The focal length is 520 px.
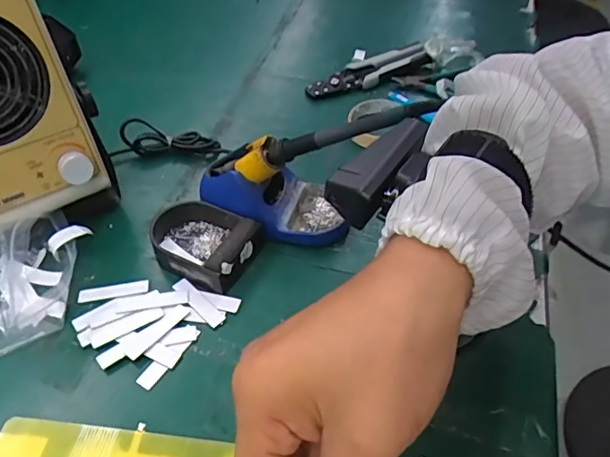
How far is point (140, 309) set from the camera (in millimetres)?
471

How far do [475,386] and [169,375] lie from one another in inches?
9.72

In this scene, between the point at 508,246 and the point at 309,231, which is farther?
the point at 309,231

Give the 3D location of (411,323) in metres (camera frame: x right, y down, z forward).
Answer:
(0.040, 0.035, 0.193)

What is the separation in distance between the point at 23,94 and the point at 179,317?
234 mm

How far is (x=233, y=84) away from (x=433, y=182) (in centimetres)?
52.7

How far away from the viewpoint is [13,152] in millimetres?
456

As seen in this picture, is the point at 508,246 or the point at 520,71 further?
the point at 520,71

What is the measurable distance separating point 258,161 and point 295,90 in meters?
0.26

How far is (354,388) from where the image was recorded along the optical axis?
188 mm

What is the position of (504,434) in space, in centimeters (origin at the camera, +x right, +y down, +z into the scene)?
(15.0, 15.4, 38.9)

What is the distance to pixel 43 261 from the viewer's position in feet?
1.64

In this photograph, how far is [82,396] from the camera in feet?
1.37

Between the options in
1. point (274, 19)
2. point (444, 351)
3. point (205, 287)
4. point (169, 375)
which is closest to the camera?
point (444, 351)

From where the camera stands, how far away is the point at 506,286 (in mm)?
232

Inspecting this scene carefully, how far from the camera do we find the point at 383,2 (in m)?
0.89

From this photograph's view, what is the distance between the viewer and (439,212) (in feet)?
0.72

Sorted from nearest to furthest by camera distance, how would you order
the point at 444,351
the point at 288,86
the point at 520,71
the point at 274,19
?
the point at 444,351
the point at 520,71
the point at 288,86
the point at 274,19

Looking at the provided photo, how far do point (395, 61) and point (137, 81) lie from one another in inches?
14.58

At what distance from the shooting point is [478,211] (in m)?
0.22

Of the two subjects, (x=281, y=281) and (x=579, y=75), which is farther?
(x=281, y=281)

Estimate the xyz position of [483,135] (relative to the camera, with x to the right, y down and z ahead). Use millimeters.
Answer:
(92, -48, 268)

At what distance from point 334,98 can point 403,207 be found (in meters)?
0.47
